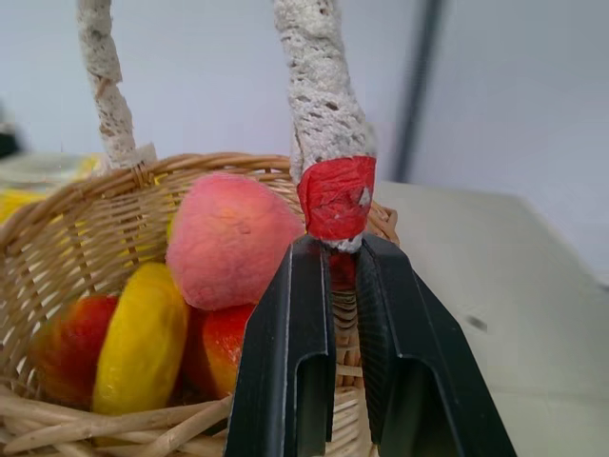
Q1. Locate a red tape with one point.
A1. (335, 198)

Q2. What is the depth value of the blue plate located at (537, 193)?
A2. can't see any blue plate

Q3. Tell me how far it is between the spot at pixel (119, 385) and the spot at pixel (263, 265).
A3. 7.8 cm

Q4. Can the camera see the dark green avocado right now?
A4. no

